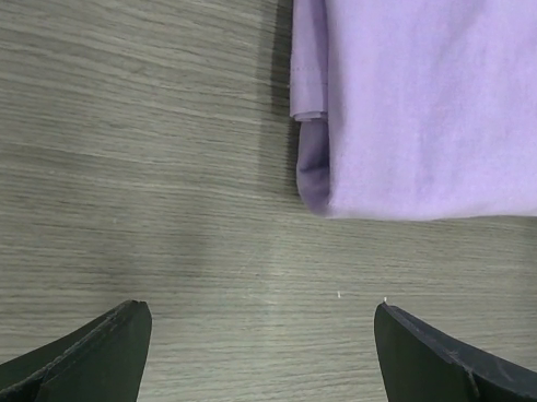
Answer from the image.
Are the gripper and the lavender cloth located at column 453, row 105 aligned to within 5 cm?
no
What is the depth gap between the gripper fingertips and the lavender cloth, along the approach direction only?
12.4 cm
